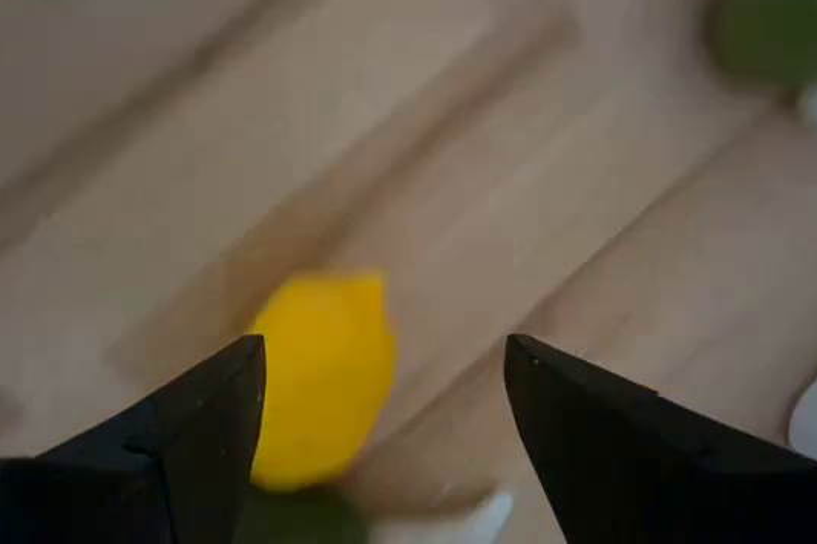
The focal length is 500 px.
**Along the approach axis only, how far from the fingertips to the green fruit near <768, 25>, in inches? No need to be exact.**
About 4 in.

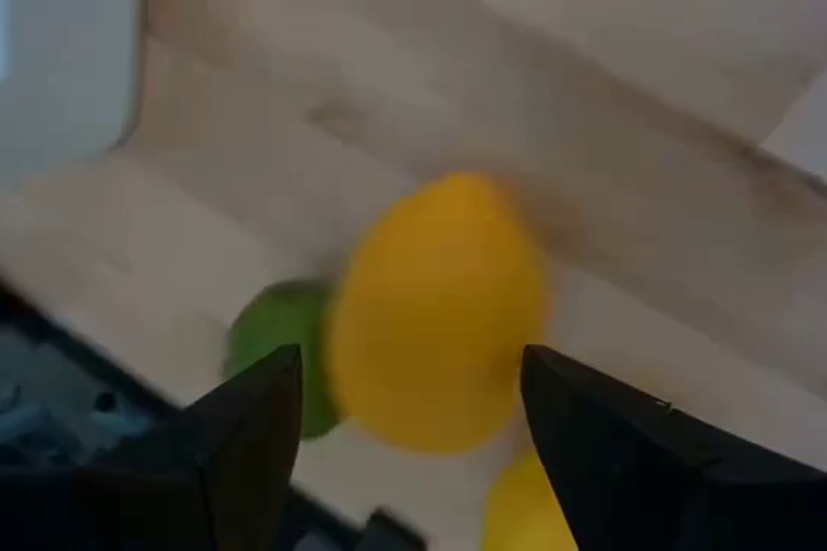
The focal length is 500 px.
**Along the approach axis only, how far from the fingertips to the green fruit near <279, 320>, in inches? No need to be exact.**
About 2 in.

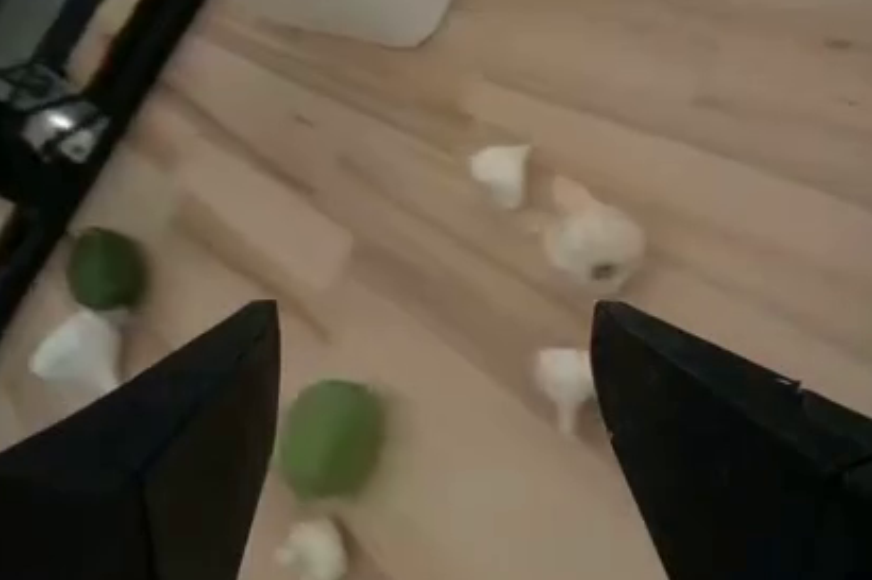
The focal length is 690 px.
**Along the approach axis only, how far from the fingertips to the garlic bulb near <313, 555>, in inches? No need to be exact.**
About 6 in.

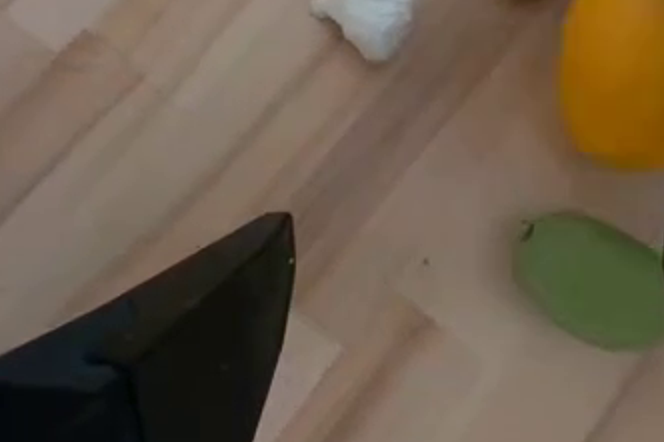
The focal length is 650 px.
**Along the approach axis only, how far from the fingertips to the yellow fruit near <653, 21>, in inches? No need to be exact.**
About 4 in.

